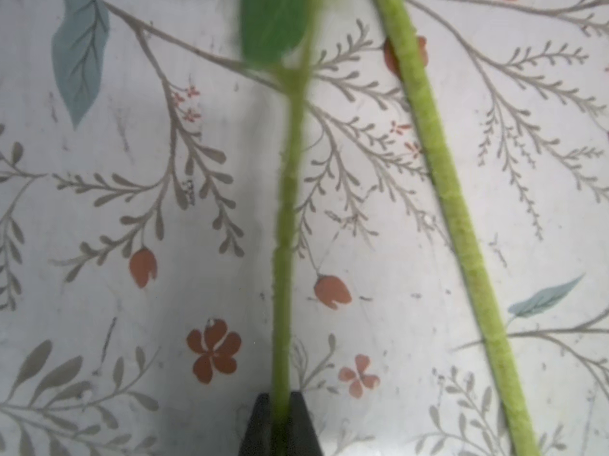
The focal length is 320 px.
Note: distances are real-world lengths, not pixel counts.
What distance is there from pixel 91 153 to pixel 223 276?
1.99 inches

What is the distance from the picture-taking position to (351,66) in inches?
4.00

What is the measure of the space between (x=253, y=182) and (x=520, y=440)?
0.115 meters

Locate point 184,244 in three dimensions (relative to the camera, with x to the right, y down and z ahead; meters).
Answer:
(-0.036, 0.004, 0.093)

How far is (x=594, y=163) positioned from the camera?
11.6cm

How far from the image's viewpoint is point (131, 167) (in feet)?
0.295

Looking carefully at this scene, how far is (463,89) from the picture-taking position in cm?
10.8

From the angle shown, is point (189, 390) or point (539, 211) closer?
point (189, 390)

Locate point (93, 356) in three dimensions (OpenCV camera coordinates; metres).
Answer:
(-0.061, 0.035, 0.088)

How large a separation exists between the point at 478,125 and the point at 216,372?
0.360 ft

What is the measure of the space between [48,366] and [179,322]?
38mm

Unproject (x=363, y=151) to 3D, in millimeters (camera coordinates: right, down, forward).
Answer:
(18, -22, 102)

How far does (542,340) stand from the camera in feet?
0.371

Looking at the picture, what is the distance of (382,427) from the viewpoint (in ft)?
0.339

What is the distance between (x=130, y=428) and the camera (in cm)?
9.0

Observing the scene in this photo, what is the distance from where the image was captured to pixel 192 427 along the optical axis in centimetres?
9.3

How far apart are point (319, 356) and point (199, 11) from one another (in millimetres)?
104

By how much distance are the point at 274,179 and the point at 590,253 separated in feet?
0.354

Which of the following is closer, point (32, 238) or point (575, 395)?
point (32, 238)

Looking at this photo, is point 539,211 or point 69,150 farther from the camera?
point 539,211

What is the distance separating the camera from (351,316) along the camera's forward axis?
4.00 inches
